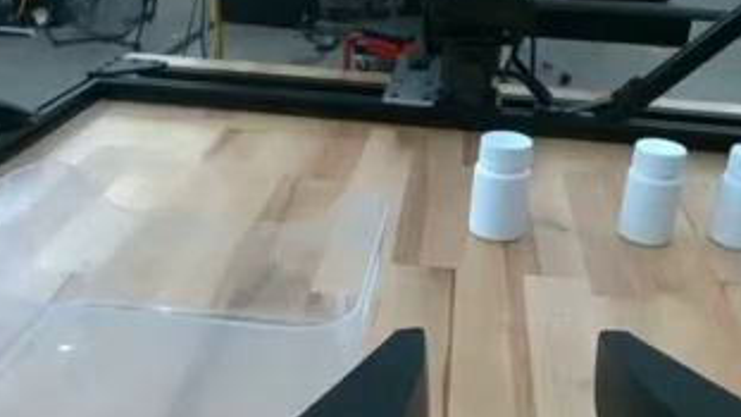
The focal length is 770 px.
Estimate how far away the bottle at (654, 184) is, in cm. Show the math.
Real span ≈ 7.6 cm
Edge pixels: (642, 245), (663, 140)
Apparent span = √((663 − 642)² + (245 − 140)²) = 107 px
Depth = focal length × real span ÷ apparent span = 770 × 7.6 ÷ 107 = 54.7 cm
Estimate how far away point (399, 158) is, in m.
0.64
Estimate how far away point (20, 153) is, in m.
0.61
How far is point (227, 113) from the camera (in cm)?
70.2
